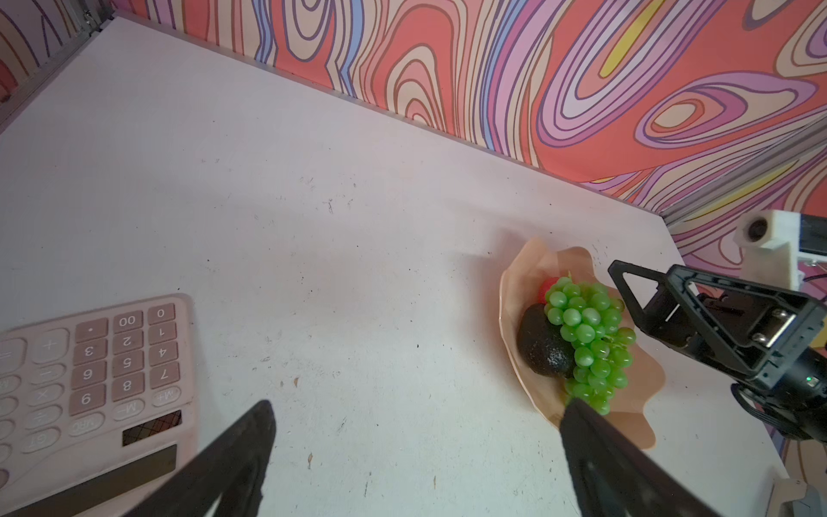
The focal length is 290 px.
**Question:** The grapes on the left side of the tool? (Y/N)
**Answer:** N

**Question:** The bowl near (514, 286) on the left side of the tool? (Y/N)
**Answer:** N

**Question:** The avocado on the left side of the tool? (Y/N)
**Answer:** N

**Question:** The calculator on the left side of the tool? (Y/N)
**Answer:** Y

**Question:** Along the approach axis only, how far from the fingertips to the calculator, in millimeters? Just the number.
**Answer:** 92

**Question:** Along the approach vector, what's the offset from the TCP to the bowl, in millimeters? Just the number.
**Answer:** 268

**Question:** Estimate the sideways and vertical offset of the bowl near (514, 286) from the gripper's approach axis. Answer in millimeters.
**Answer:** right by 136, down by 124

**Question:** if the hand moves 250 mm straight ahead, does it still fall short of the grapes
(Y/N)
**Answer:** N

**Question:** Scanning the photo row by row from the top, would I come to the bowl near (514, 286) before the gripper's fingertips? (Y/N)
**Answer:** Y

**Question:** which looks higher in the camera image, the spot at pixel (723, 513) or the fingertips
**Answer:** the fingertips

